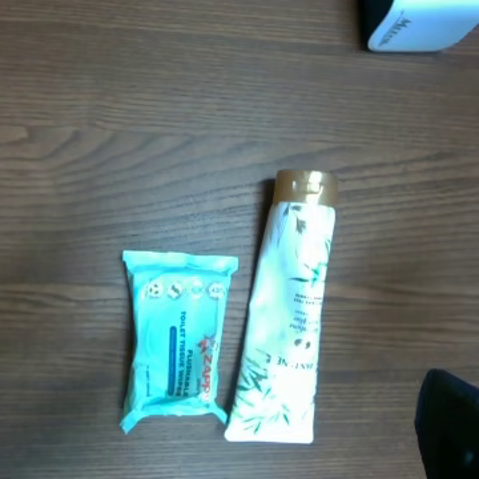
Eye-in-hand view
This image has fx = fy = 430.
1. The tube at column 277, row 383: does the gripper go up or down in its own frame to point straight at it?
down
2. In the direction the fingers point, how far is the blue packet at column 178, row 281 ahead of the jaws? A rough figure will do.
0.20m
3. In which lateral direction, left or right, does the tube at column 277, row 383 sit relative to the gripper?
right
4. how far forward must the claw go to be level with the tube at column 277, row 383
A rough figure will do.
0.17m
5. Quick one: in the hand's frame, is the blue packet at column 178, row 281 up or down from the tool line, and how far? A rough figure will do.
0.10m down
